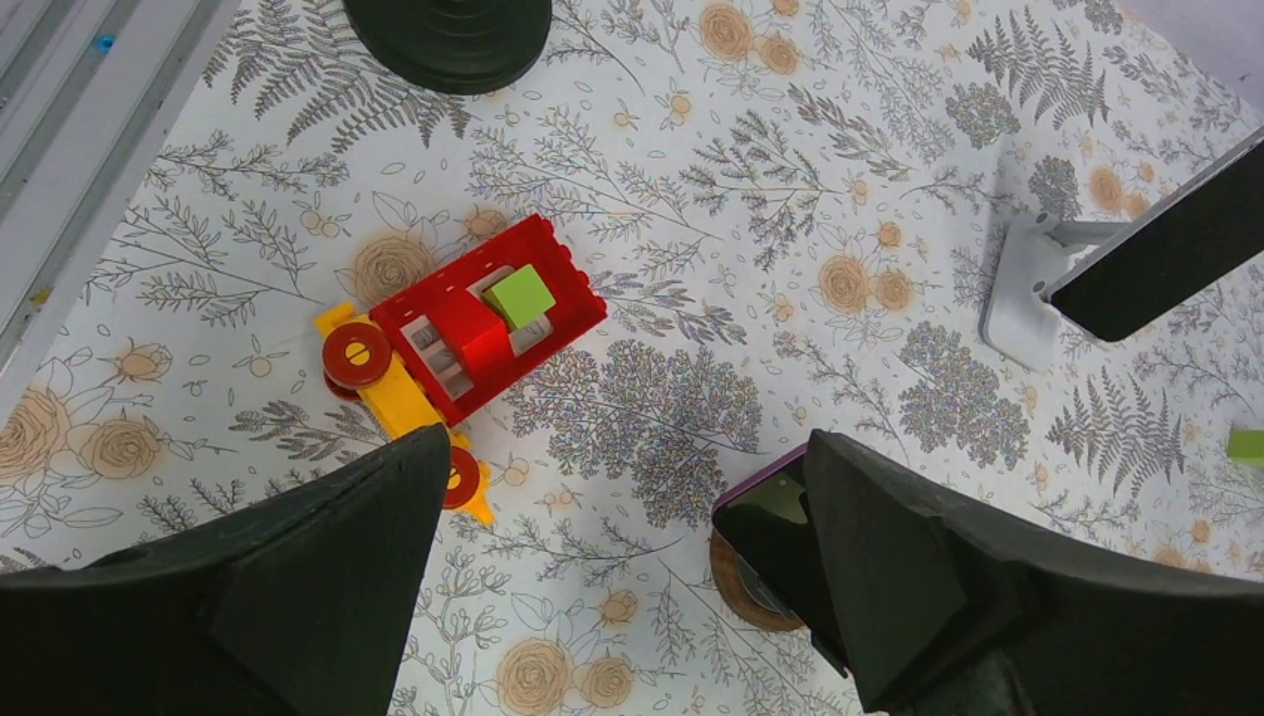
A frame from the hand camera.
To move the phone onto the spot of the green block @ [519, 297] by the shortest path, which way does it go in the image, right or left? left
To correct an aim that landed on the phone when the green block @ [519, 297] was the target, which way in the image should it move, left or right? left
